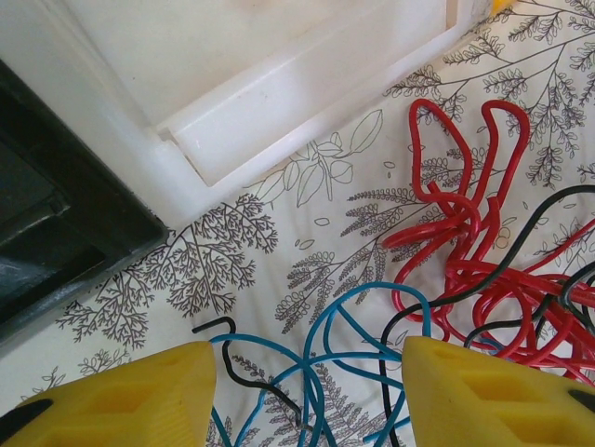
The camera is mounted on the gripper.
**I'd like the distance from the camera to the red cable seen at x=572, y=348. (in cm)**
12.9 cm

